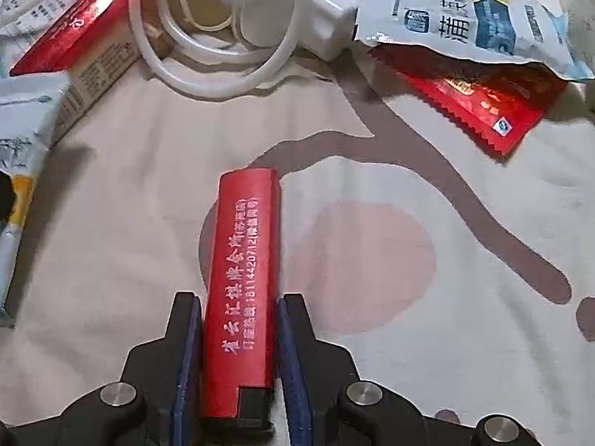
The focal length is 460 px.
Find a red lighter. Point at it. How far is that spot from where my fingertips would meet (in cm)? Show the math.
Where the fingertips would meet: at (244, 318), depth ≈ 12.9 cm
Red lighter: at (244, 275), depth ≈ 12.0 cm
Forward = object depth - fingertip depth = 12.0 - 12.9 = -0.9 cm
Right of the fingertips ≈ 0.0 cm
Down from the fingertips ≈ -1.4 cm
Total distance = √(forward² + right² + down²) = √((-0.9)² + 0.0² + (-1.4)²) = 1.7 cm
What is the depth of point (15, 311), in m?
0.141
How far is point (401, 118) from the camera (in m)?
0.152
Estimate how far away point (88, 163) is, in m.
0.175
